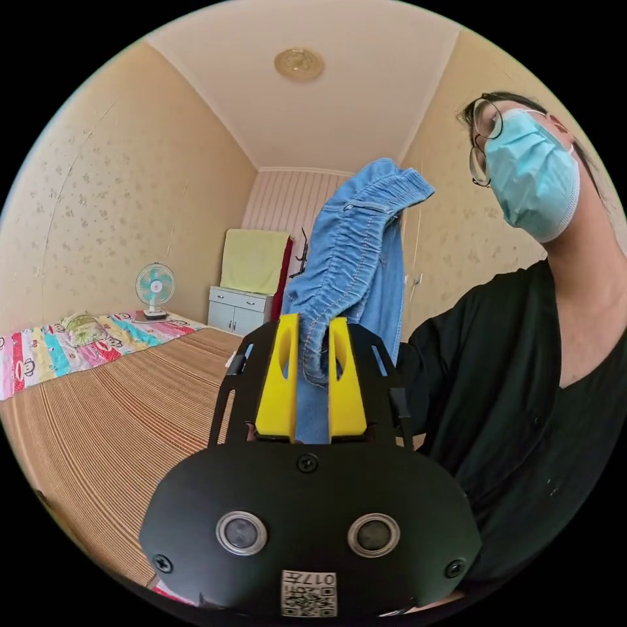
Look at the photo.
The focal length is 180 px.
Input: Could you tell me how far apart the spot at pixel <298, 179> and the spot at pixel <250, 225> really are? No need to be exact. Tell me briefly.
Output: That's roughly 4 feet.
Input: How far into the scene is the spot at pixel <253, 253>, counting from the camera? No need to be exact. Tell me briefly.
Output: That's 9 feet.
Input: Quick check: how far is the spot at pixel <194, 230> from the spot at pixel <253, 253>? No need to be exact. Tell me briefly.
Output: 3 feet
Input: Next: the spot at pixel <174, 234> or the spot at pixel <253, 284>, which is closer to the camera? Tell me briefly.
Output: The nearer one is the spot at pixel <174, 234>.
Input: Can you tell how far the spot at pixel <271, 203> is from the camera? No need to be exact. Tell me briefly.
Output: Around 10 feet.
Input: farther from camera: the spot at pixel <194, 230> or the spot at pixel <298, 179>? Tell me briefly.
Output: The spot at pixel <298, 179>, by depth.
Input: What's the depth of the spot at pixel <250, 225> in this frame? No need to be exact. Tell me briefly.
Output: 10 feet or so.
